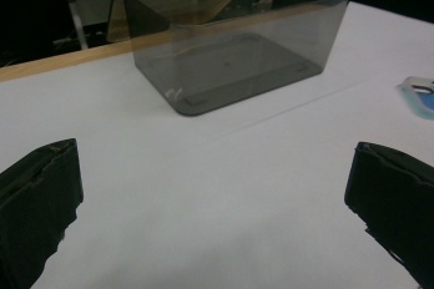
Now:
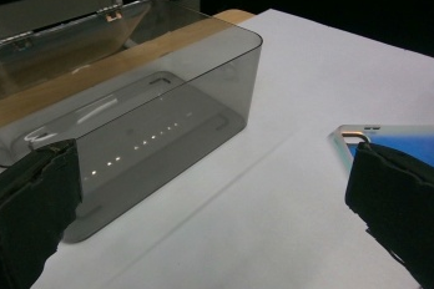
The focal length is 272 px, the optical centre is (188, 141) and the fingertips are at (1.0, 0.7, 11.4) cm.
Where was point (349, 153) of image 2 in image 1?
[417, 98]
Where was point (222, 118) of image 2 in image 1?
[302, 65]
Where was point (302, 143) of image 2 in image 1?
[372, 88]
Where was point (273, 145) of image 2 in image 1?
[345, 85]
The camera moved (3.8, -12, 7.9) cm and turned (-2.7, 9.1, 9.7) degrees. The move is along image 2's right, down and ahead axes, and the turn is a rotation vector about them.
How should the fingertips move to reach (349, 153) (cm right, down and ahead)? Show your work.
Same point in image 1: (417, 98)
Lens distortion: small
Corrected for the turn = (417, 98) rotated by (2.7, -9.1, -9.7) degrees = (343, 59)
Shift in y = 59 - 153 = -94 px
Pixels from centre = 59 - 141 = -82 px
Depth = (focal length × move down - pixels from centre × move ahead) / shift = (272 × (-12) - (-82) × 7.9) / (-94) = (-3264 - (-647.8)) / (-94) = -2616.2 / (-94) = 27.8 cm
Right of the camera ≈ 16.7 cm
Down from the camera ≈ 1.3 cm
Offset = (right, down, depth) - fingertips = (16.7, 1.3, 27.8) - (1.0, 0.7, 11.4) = (15.7, 0.6, 16.4) cm
Between the fingers? no
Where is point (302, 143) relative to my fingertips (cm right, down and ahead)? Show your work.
Same point in image 1: (372, 88)
Lens distortion: small
Corrected for the turn = (372, 88) rotated by (2.7, -9.1, -9.7) degrees = (305, 55)
Shift in y = 55 - 143 = -88 px
Pixels from centre = 55 - 141 = -86 px
Depth = (focal length × move down - pixels from centre × move ahead) / shift = (272 × (-12) - (-86) × 7.9) / (-88) = (-3264 - (-679.4)) / (-88) = -2584.6 / (-88) = 29.4 cm
Right of the camera = (x - centre x) × depth / focal length = (302 - 188) × 29.4 / 272 = 12.3 cm
Down from the camera = (y - centre y) × depth / focal length = (143 - 141) × 29.4 / 272 = 0.2 cm
Offset = (right, down, depth) - fingertips = (12.3, 0.2, 29.4) - (1.0, 0.7, 11.4) = (11.3, -0.5, 18.0) cm
Between the fingers? no
